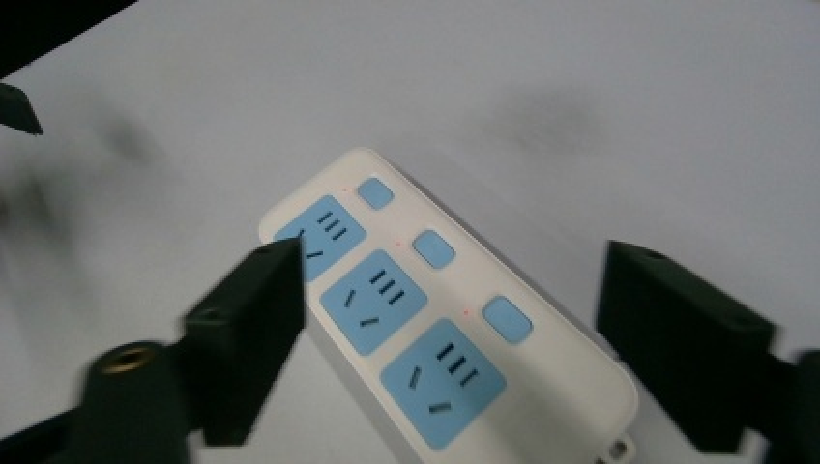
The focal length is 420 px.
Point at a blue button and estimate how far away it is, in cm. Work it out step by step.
Location: (505, 316)
Opposite edges: (490, 302), (525, 338)
Size in the image = sqrt((525 - 490)**2 + (338 - 302)**2) = 50 px
Actual size ~ 1.8 cm
Distance = focal length * actual size / size in the image = 420 * 1.8 / 50 = 15.1 cm
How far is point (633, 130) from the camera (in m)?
0.219
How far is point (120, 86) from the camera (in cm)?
34.5
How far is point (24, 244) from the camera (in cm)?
27.5
